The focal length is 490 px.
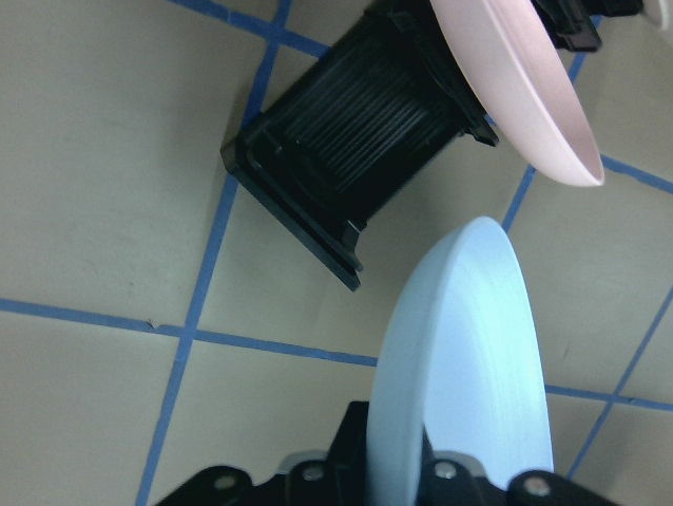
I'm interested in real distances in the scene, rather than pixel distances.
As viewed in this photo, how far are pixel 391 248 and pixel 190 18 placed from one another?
0.744ft

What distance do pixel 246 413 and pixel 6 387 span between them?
0.186 metres

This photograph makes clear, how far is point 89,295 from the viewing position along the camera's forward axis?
0.359 metres

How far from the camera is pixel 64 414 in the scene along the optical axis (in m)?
0.388

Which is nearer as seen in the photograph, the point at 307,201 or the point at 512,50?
the point at 512,50

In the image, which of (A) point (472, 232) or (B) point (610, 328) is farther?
(B) point (610, 328)

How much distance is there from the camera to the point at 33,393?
1.229ft

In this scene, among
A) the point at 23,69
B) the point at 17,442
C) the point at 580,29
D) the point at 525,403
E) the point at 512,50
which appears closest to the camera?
the point at 512,50

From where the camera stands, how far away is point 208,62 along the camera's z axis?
1.065 feet

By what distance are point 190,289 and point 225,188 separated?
85mm

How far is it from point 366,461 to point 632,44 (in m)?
0.439

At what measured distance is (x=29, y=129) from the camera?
311 mm

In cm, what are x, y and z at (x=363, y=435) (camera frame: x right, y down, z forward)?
(0.7, 4.9, 13.2)

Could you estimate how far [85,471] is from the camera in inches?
16.19

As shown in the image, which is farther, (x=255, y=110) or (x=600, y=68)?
(x=600, y=68)

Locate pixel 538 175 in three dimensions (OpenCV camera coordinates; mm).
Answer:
(178, -68, 429)

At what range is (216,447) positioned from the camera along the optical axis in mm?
440

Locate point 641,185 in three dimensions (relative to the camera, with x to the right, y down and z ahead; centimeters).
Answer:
(29.2, -6.5, 46.5)

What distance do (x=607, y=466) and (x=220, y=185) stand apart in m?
0.588

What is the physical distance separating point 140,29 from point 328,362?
0.297 m

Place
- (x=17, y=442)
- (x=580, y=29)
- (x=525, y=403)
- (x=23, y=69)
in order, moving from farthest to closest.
(x=17, y=442) → (x=580, y=29) → (x=23, y=69) → (x=525, y=403)

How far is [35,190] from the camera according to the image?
0.325 metres

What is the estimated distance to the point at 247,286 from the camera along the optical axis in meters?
0.391
